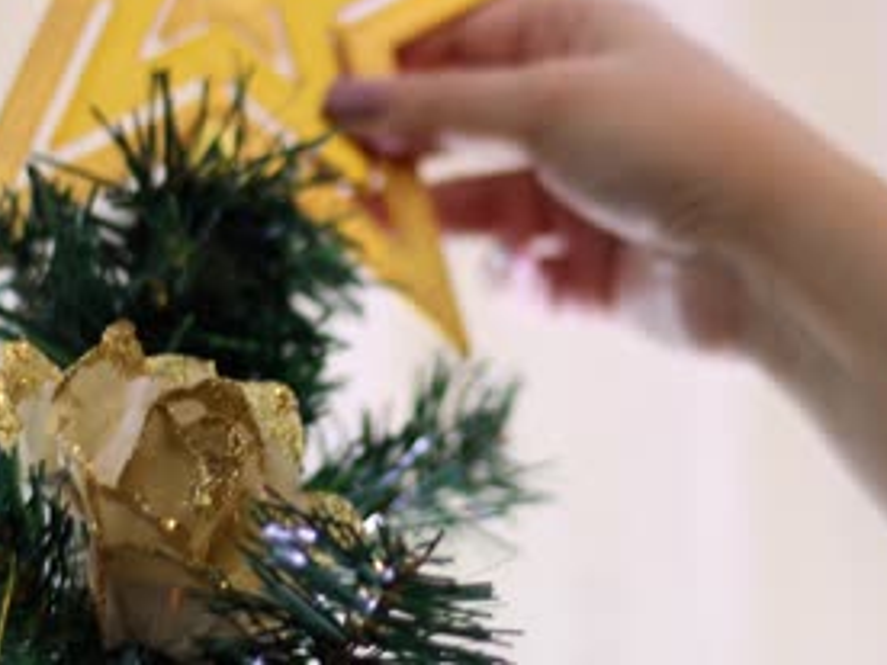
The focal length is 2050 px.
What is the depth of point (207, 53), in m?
0.668
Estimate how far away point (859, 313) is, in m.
0.615
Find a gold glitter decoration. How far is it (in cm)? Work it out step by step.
Pixel: (155, 470)
Endpoints: (11, 345), (258, 583)
Span in pixels = sqrt((258 - 11)^2 + (583 - 345)^2) = 343 px
True span: about 8.5 cm
Depth = focal length * true span / span in pixels = 2050 * 8.5 / 343 = 50.8 cm
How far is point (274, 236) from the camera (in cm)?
61.6
